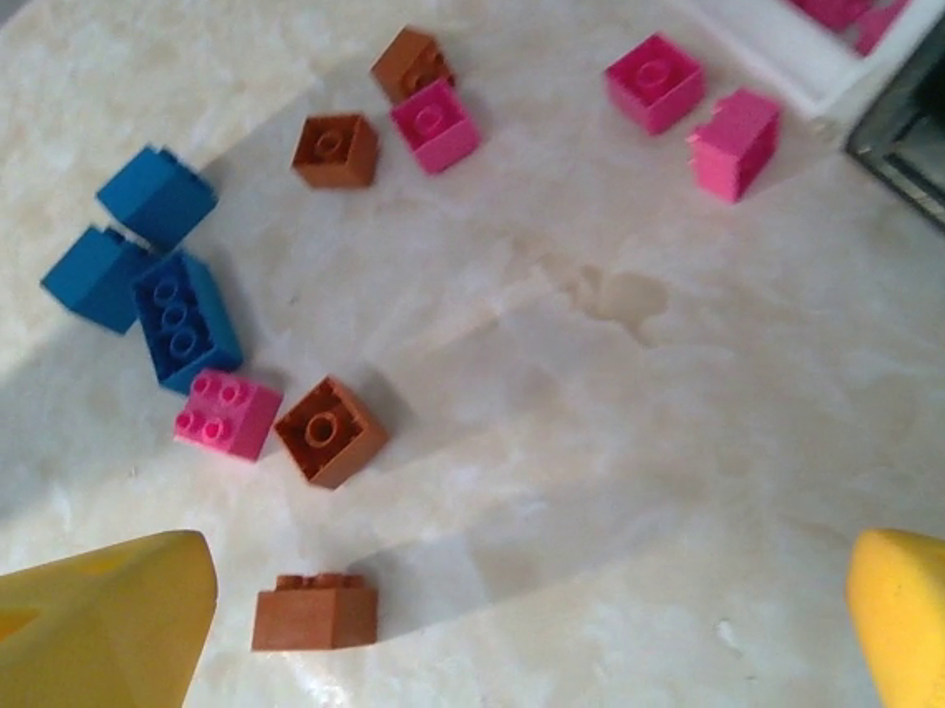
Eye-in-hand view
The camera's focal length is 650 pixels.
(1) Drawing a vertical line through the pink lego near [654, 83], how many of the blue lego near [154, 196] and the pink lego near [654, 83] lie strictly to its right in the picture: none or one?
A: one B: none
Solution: B
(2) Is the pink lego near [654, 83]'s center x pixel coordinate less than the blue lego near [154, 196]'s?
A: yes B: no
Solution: B
